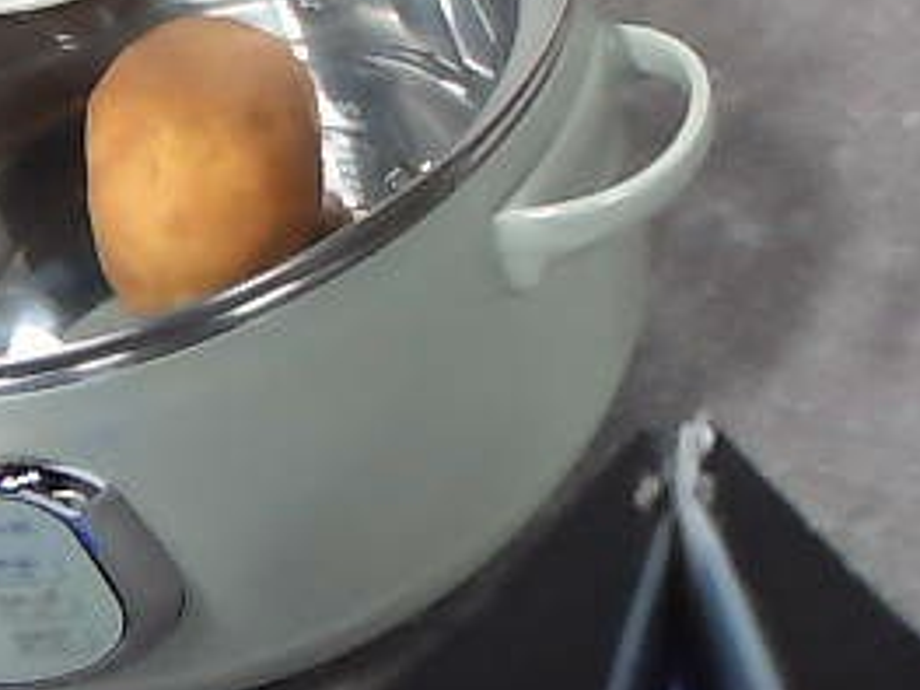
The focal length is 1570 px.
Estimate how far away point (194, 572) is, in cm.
34.0
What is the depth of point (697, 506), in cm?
11.3
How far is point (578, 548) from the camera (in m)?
0.105
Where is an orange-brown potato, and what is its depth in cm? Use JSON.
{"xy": [201, 162], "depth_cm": 39.6}
